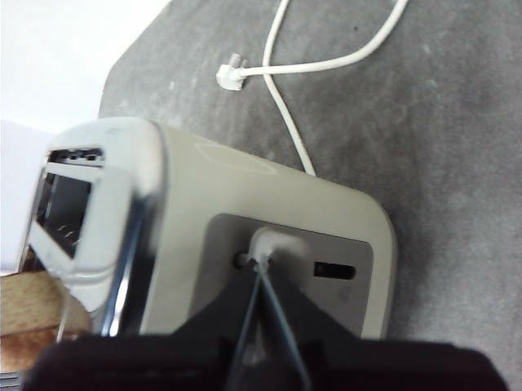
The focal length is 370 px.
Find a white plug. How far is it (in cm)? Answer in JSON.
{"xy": [229, 77], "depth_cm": 42.4}
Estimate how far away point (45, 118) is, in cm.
100.6
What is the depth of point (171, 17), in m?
0.627
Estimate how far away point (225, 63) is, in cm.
44.9
